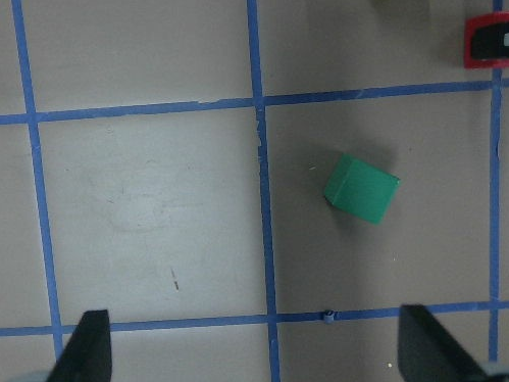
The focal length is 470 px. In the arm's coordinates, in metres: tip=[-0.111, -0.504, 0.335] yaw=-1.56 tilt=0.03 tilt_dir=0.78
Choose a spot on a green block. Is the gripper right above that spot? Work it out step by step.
Green block: at (359, 189)
Where the gripper would land: (235, 173)
Offset right in the image: about 0.116 m
Offset up in the image: about -0.010 m
Image right, in the arm's axes = (cos(yaw), sin(yaw)) = (cos(-1.56), sin(-1.56)) = (0.011, -1.000)
Image up, in the arm's axes = (-sin(yaw), cos(yaw)) = (1.000, 0.011)
Move = offset right * image right + offset up * image up = 0.116 * (0.011, -1.000) + (-0.010) * (1.000, 0.011) = (-0.009, -0.116) m
New position = tip + move = (-0.111, -0.504) + (-0.009, -0.116) = (-0.120, -0.620) m
Length of the move = sqrt((-0.009)^2 + (-0.116)^2) = 0.116 m
Lined up (within 0.02 m)? 0.116 >= 0.02, so no
